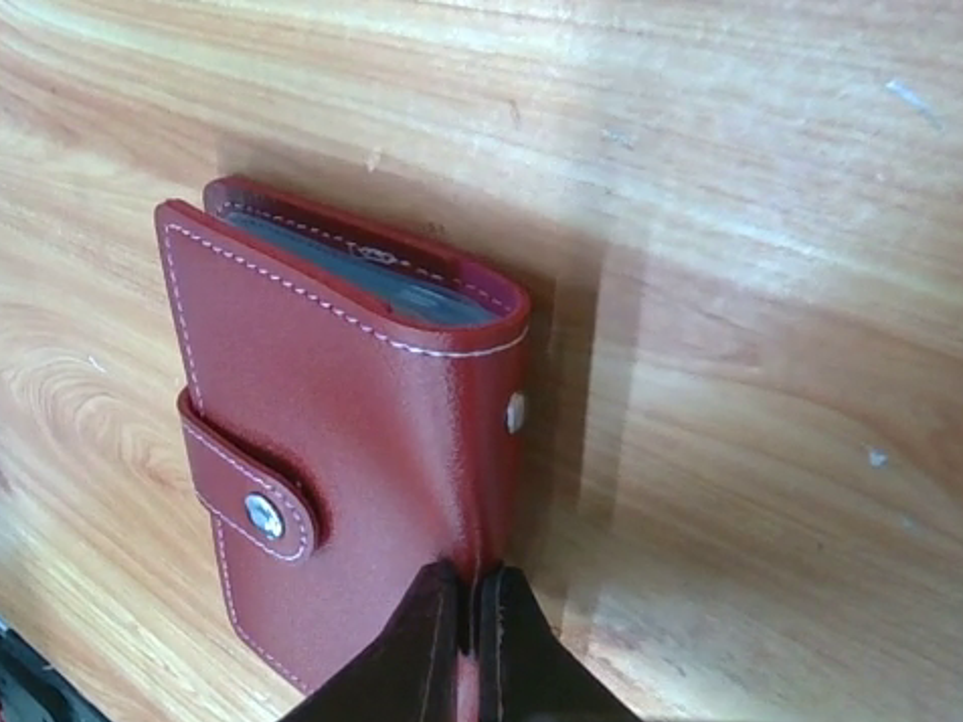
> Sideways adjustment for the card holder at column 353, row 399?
left by 11 millimetres
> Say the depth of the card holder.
133 millimetres
